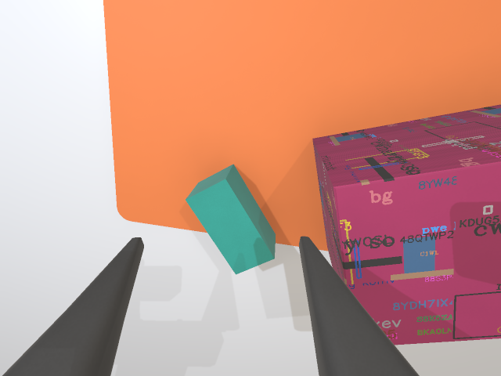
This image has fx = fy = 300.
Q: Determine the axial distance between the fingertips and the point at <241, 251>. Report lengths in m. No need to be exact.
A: 0.05 metres
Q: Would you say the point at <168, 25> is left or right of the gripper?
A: Left
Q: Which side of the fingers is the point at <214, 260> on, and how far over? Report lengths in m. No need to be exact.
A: Left: 0.02 metres
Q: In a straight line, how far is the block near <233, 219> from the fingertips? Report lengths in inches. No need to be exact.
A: 3 inches
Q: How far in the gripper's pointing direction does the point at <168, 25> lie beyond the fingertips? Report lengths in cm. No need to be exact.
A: 14 centimetres
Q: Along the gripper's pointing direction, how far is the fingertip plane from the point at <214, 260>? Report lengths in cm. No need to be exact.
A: 7 centimetres
